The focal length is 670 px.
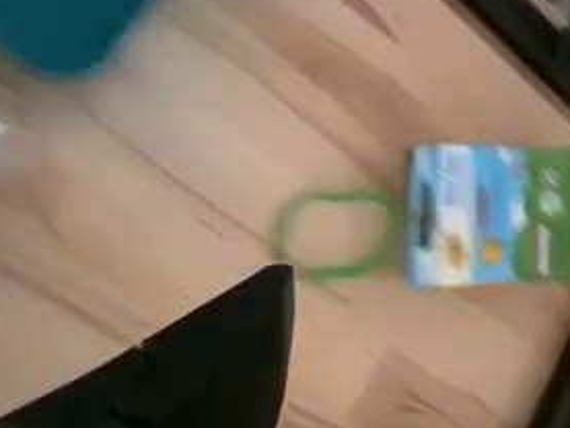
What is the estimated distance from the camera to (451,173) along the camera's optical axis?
341 mm

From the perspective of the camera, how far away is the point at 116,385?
7.1cm

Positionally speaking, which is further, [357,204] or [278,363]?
[357,204]

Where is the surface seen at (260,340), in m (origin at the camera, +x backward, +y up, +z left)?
(-0.089, -0.016, 0.003)

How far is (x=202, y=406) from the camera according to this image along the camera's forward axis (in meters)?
0.072

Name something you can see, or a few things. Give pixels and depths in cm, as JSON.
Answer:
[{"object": "blue-and-green packet", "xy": [494, 217], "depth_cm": 35.2}]

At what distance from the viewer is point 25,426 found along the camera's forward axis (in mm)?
66

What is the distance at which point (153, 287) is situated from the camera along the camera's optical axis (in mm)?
313

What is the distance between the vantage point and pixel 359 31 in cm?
34.7

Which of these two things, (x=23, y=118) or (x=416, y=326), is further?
(x=416, y=326)

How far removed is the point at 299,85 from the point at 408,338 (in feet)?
0.478

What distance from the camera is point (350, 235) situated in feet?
1.135

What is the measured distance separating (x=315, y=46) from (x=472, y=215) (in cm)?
12.0

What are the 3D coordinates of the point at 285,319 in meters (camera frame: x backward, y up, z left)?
(-0.101, -0.016, 0.000)

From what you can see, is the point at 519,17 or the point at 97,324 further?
the point at 519,17

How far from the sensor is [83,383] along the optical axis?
0.240ft

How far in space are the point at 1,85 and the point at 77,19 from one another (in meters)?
0.041

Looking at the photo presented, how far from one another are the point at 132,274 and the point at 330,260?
9.5 centimetres
